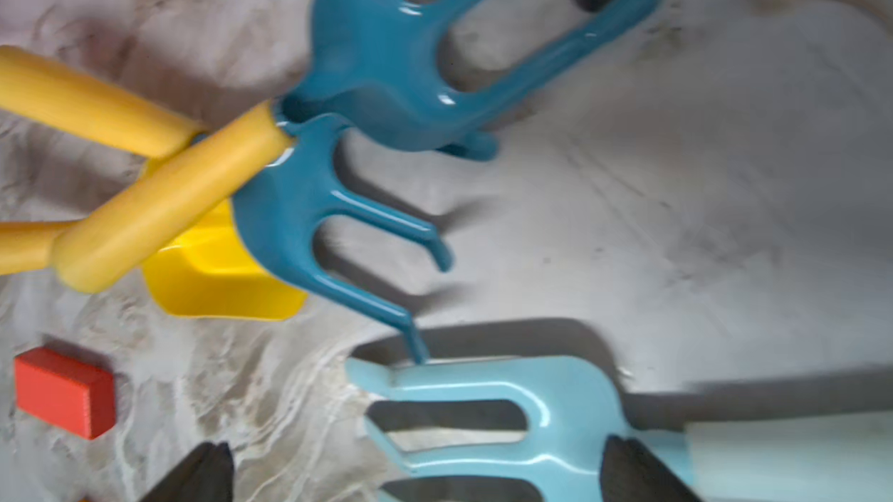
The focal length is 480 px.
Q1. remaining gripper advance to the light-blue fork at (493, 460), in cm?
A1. Looks like 4.4 cm.

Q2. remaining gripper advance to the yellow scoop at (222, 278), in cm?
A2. Looks like 10.6 cm.

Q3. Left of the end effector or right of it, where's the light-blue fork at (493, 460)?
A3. Pretty sure it's right.

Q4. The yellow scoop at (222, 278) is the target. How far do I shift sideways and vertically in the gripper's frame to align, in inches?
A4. To line the gripper up with the yellow scoop at (222, 278) in its own frame, it should move 3.4 in to the left and 1.4 in down.

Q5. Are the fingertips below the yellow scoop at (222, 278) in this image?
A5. Yes.

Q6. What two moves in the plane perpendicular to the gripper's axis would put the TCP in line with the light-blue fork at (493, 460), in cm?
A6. Go 2.4 cm to the right and 5.9 cm down.

